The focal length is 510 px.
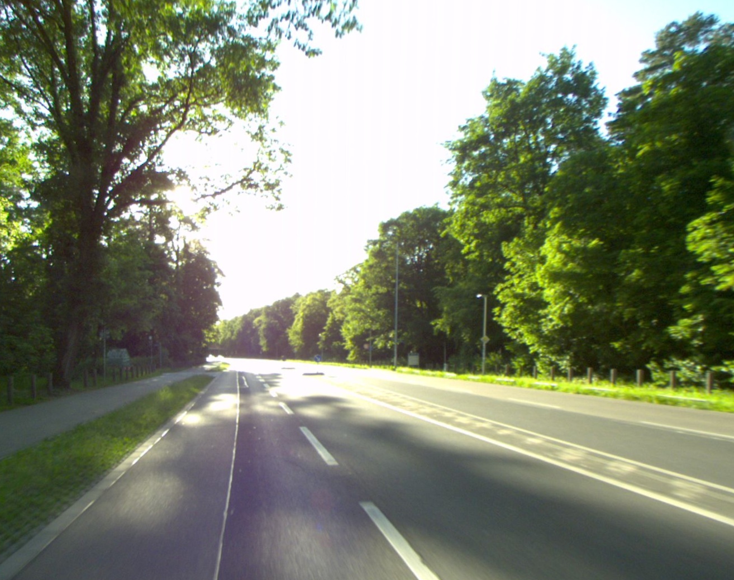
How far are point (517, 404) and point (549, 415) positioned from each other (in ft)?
8.63

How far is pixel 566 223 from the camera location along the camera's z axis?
2788 centimetres

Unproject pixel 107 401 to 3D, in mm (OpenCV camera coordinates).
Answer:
(-9287, 3878, 16311)

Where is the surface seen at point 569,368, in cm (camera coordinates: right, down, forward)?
(1014, 434, 2962)

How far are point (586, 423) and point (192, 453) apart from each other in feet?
29.2

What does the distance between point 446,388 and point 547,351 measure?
31.2 feet

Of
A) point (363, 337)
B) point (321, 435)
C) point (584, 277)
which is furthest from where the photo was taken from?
point (363, 337)

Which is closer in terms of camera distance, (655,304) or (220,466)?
(220,466)

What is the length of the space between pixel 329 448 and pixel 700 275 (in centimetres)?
1724

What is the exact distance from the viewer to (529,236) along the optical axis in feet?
109

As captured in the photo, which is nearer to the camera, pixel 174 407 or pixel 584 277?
pixel 174 407

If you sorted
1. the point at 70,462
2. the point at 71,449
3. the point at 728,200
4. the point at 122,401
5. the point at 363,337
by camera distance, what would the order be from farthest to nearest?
the point at 363,337, the point at 728,200, the point at 122,401, the point at 71,449, the point at 70,462

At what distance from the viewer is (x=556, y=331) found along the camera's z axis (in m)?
29.2

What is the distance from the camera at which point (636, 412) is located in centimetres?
1480

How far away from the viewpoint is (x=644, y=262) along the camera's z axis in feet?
75.3

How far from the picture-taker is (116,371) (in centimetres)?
3047

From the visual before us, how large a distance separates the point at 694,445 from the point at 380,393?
12.0 meters

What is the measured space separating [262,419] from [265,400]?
18.8ft

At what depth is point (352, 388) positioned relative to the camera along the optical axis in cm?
2369

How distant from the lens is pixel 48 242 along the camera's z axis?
27590mm

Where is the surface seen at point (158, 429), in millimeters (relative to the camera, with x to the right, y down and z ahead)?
(-4817, 3181, 10722)

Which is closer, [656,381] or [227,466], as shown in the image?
[227,466]

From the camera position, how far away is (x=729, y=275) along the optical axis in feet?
65.4
